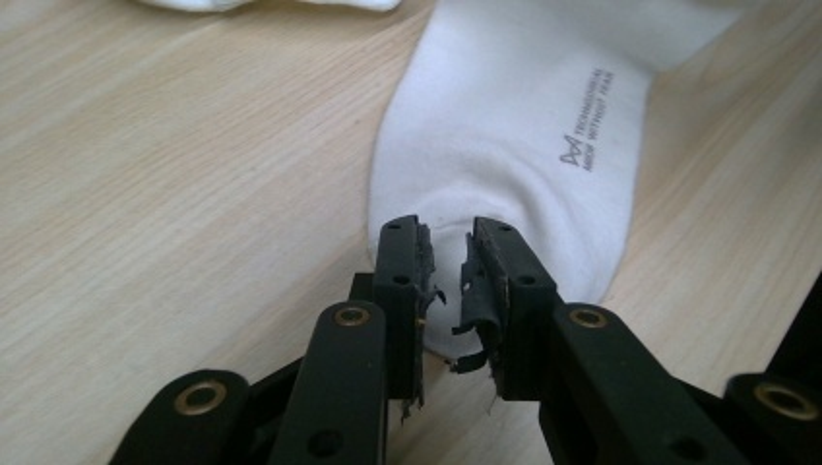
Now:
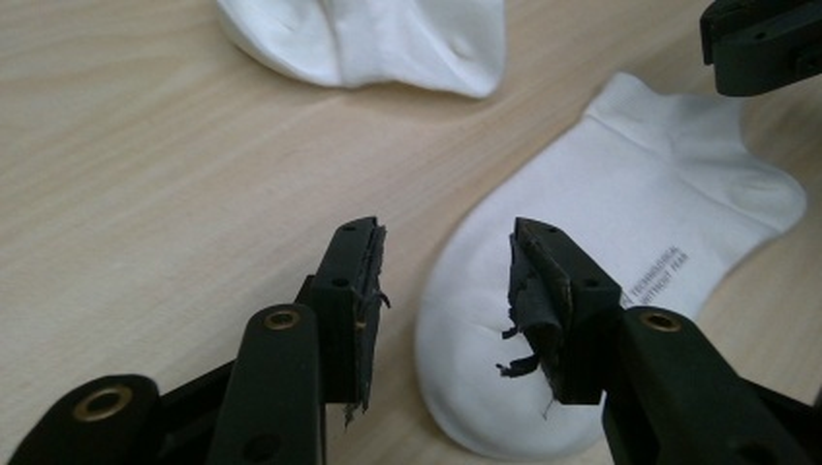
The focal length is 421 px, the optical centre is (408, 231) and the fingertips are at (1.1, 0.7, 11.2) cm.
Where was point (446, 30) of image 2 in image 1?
out of view
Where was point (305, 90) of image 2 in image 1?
[172, 18]
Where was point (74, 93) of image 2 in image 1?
out of view
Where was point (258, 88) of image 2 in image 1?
[113, 20]
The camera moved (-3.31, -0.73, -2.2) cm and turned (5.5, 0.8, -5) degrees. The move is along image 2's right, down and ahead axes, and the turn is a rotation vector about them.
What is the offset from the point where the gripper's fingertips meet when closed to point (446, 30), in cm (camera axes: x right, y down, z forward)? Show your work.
In image 1: out of view, so can't triangulate
Estimated depth ≈ 17.1 cm
Right of the camera = (x - centre x) · depth / focal length = (446 - 408) · 17.1 / 421 = 1.5 cm
Down from the camera = (y - centre y) · depth / focal length = (30 - 231) · 17.1 / 421 = -8.2 cm
Offset = (right, down, depth) - fingertips = (1.5, -8.2, 17.1) - (1.1, 0.7, 11.2) = (0.4, -8.9, 5.9) cm
If I closed now, would that point be between the fingertips? no
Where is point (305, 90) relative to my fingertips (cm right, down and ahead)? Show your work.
In image 1: (172, 18)
Lens distortion: small
Corrected for the turn = (172, 18) rotated by (-5.5, -0.8, 5) degrees = (192, 46)
Disparity in x = 192 - 305 = -113 px
Pixels from centre = 192 - 408 = -216 px
Depth = (focal length · move right - pixels from centre · move ahead) / disparity = (421 · (-3.31) - (-216) · (-2.2)) / (-113) = (-1393.51 - 475.2) / (-113) = -1868.71 / (-113) = 16.5 cm
Right of the camera = (x - centre x) · depth / focal length = (305 - 408) · 16.5 / 421 = -4.0 cm
Down from the camera = (y - centre y) · depth / focal length = (90 - 231) · 16.5 / 421 = -5.5 cm
Offset = (right, down, depth) - fingertips = (-4.0, -5.5, 16.5) - (1.1, 0.7, 11.2) = (-5.1, -6.2, 5.3) cm
If I closed now, would that point be between the fingertips? no
